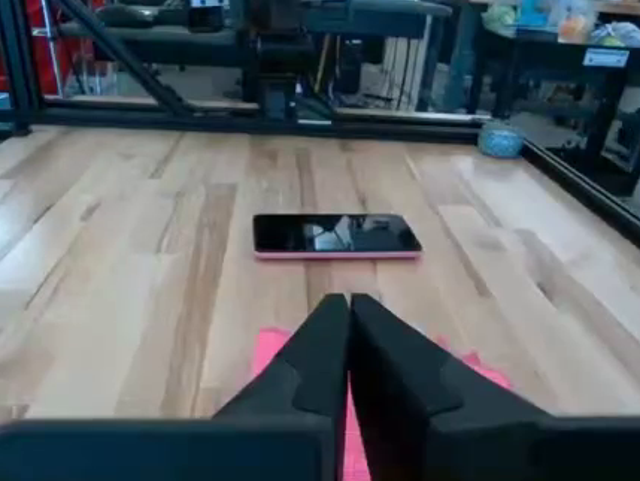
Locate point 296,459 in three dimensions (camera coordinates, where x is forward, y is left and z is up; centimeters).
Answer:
(3.4, 0.2, -1.5)

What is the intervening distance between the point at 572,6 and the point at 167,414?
2.769 m

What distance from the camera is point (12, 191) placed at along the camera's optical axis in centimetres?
48.9

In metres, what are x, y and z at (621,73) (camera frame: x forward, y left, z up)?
(2.439, -1.510, 0.835)

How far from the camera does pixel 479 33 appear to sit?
2.546 m

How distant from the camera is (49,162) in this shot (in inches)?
22.24

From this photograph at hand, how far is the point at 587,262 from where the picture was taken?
458 mm

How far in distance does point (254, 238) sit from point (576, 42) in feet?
8.023

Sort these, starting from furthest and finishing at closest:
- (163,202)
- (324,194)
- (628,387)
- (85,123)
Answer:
(85,123) → (324,194) → (163,202) → (628,387)

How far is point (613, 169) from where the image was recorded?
2762mm

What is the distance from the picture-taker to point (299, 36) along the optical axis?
65.5 centimetres

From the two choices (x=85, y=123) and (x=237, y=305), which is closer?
(x=237, y=305)

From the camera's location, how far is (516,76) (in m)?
2.295

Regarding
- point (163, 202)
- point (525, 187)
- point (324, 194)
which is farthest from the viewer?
point (525, 187)

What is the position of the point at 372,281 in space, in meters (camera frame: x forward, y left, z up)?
(0.399, -0.042, -0.034)

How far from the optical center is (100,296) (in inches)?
13.80

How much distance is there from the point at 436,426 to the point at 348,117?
74.8 cm

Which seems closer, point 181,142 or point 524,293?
point 524,293

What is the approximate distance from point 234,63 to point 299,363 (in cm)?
102.2

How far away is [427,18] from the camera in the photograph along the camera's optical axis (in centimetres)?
101.0

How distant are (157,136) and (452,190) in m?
0.412

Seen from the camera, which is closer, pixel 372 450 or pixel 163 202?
pixel 372 450

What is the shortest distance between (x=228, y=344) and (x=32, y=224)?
251 mm
